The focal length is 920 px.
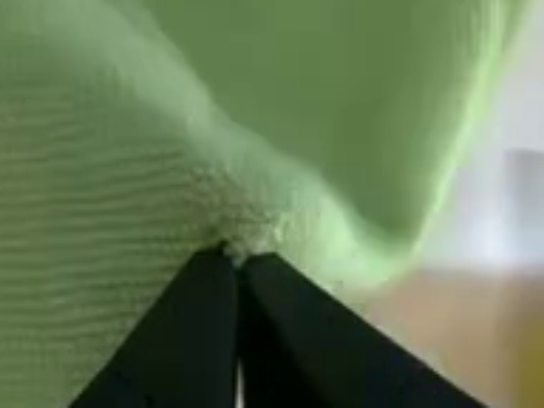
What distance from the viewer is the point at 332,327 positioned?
85mm

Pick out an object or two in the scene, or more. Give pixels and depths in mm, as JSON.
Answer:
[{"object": "green towel", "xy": [230, 225], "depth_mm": 113}]

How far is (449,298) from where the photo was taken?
292 mm

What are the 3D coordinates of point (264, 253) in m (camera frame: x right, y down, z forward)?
(-0.001, 0.006, 0.107)

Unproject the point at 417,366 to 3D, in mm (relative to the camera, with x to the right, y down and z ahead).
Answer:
(11, 13, 78)

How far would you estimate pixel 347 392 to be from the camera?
73 millimetres

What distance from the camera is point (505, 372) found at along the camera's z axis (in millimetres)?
308

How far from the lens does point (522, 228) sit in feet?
1.037

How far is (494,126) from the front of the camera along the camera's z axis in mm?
309

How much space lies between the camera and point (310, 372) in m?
0.076

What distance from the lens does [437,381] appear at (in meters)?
0.076
